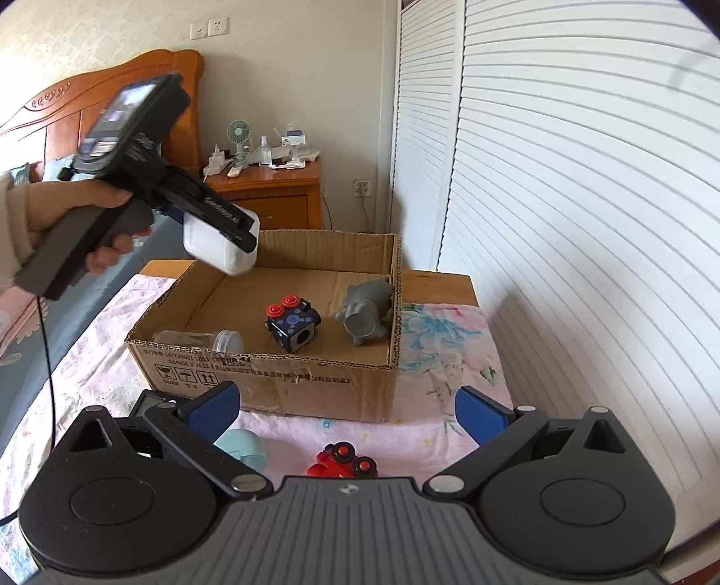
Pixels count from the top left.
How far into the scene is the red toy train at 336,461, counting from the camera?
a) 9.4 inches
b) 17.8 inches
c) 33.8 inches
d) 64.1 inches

a

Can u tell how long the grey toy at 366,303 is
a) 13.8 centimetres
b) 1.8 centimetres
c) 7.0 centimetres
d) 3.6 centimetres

c

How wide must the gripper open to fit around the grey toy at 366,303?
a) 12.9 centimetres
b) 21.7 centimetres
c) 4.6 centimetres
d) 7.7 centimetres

c

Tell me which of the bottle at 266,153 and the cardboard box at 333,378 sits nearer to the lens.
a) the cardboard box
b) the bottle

a

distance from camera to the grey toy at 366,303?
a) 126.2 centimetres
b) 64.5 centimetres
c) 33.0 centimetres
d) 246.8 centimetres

c

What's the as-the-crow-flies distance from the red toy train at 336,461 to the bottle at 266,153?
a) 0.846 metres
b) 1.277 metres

b

